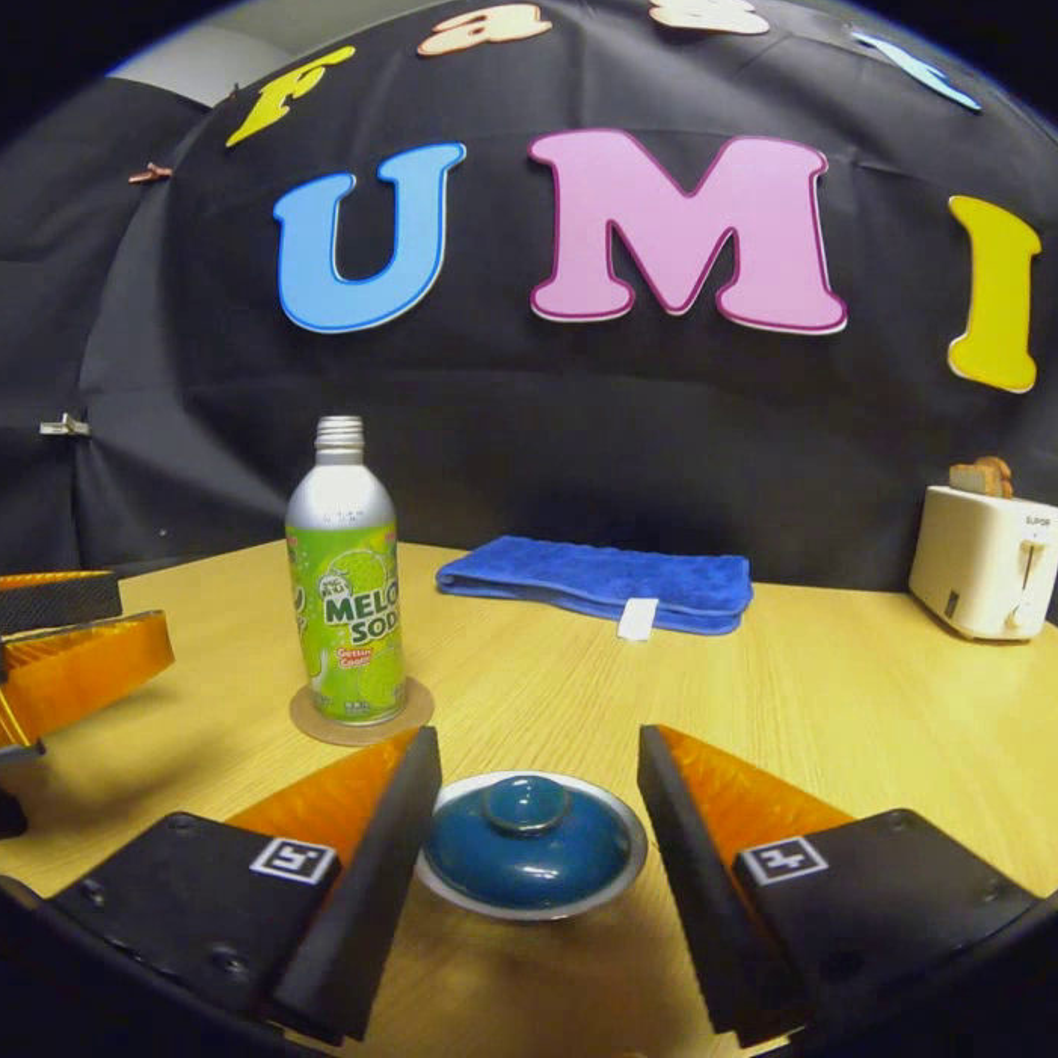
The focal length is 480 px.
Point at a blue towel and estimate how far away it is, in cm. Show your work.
Position in the image: (581, 577)
Opposite edges: (440, 570), (750, 597)
Span in the image = sqrt((750 - 440)^2 + (597 - 570)^2) = 311 px
Physical span ≈ 37.6 cm
Depth = focal length * physical span / span in the image = 480 * 37.6 / 311 = 58.0 cm
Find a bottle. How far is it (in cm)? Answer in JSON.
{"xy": [340, 519], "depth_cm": 25.0}
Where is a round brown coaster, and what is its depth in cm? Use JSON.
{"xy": [347, 735], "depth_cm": 25.7}
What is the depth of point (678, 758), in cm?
12.1
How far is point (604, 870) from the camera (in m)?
0.115
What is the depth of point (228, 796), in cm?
17.8
